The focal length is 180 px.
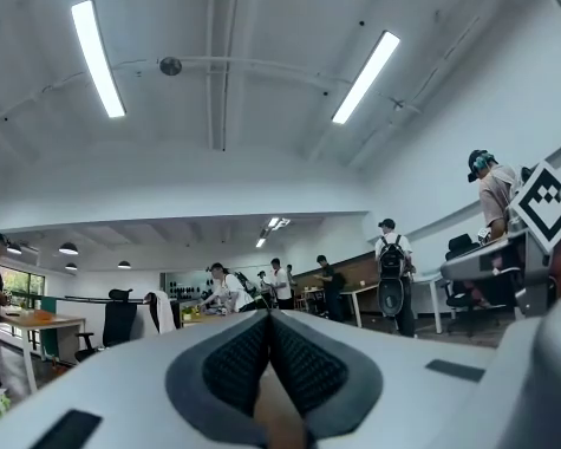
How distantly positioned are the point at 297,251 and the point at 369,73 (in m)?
5.324

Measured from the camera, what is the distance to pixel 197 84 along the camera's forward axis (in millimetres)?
1842

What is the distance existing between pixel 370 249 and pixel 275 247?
10.267 feet

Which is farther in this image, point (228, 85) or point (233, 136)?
point (233, 136)

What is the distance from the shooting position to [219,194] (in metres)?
2.564

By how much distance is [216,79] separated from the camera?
1740 millimetres

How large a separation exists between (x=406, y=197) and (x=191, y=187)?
3473 mm

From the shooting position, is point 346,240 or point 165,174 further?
point 346,240

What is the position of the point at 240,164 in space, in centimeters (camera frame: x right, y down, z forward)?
(-66.8, -100.8, 285.7)

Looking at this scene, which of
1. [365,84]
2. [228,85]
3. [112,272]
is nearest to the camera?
[365,84]

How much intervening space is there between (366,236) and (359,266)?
36.61 inches

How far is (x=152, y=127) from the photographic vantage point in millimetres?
2264

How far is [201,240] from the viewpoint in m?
5.339

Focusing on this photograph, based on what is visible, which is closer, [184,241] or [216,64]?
[216,64]

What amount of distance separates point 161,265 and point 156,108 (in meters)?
4.621

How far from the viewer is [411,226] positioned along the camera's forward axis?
2631mm

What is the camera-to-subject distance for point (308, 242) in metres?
5.956

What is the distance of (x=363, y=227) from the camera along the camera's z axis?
351.9 cm

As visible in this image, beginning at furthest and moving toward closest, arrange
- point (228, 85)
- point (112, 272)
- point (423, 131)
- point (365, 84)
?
1. point (112, 272)
2. point (423, 131)
3. point (228, 85)
4. point (365, 84)

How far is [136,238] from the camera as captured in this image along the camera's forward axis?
15.271ft

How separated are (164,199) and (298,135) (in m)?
2.444

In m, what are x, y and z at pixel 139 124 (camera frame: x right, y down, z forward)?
(-2.228, -1.618, 2.139)

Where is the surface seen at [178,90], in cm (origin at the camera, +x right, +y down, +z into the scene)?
(-134.4, -182.9, 184.4)
